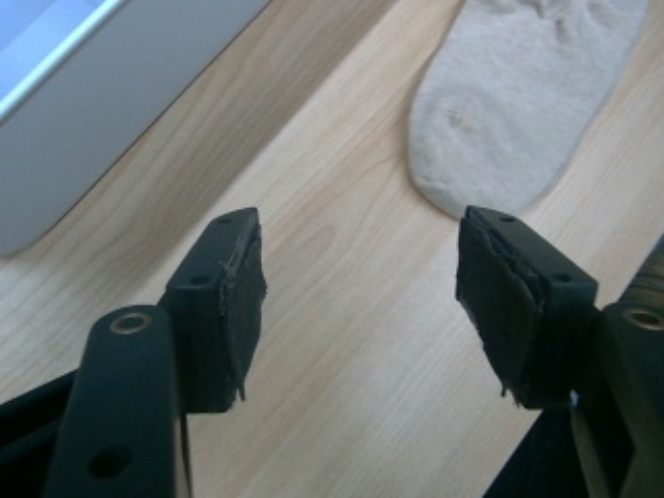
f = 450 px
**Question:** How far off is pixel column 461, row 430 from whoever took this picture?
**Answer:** roughly 199 mm

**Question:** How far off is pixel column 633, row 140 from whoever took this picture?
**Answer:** roughly 230 mm

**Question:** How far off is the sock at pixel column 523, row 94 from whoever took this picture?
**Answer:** roughly 218 mm

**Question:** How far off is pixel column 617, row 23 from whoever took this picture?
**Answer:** roughly 229 mm

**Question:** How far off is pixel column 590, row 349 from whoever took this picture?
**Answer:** roughly 76 mm

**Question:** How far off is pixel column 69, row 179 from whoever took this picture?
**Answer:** roughly 172 mm

